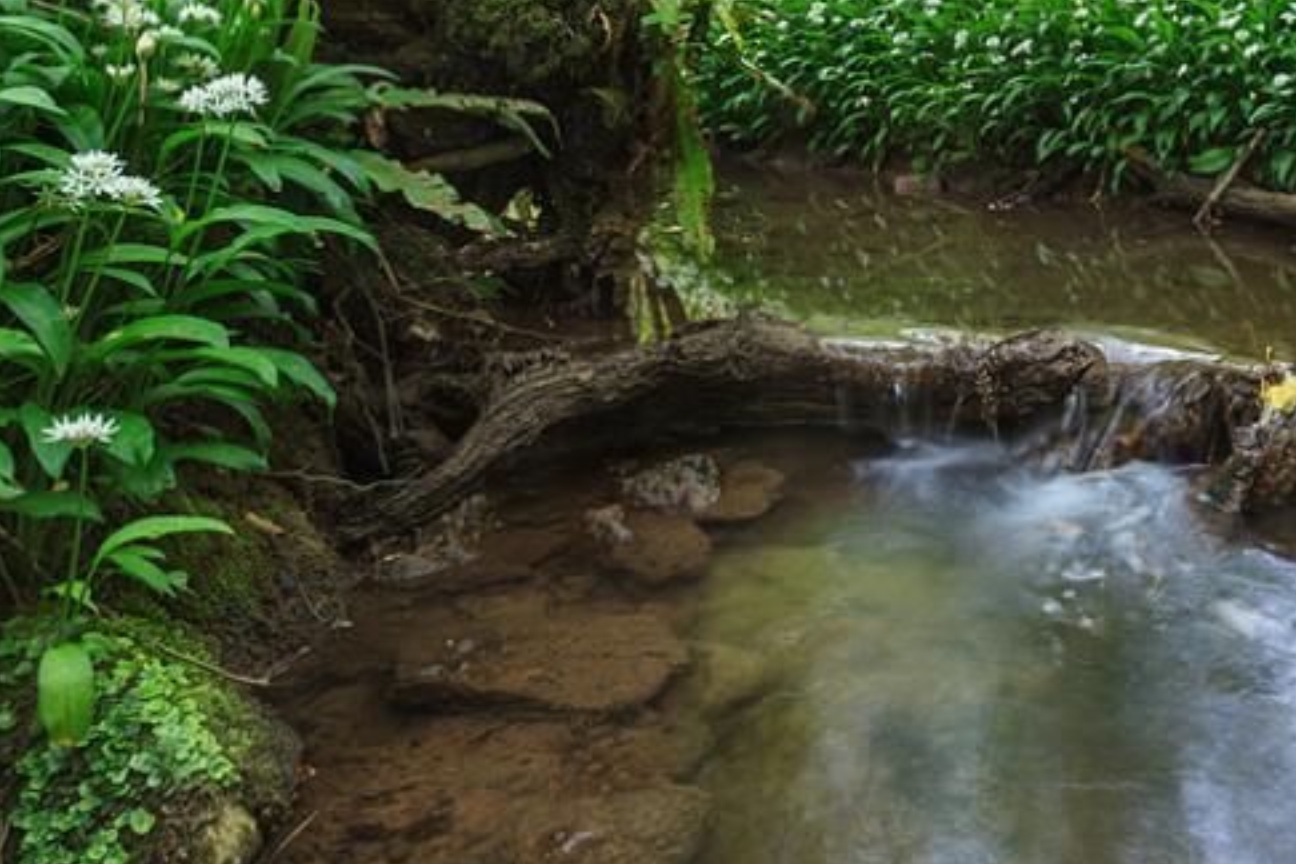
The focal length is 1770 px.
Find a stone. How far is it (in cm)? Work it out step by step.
Pixel: (540, 657)
Edges: (396, 662), (686, 652)
Apparent span = sqrt((686 - 396)**2 + (662 - 652)**2) = 290 px
Real span ~ 25.1 cm
Distance from the camera = focal length * real span / apparent span = 1770 * 25.1 / 290 = 153.2 cm
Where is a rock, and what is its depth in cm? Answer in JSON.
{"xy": [172, 801], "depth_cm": 125.5}
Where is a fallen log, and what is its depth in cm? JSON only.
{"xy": [865, 396], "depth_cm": 191.6}
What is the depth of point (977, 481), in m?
1.784
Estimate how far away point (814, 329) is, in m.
1.964
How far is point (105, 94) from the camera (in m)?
1.532
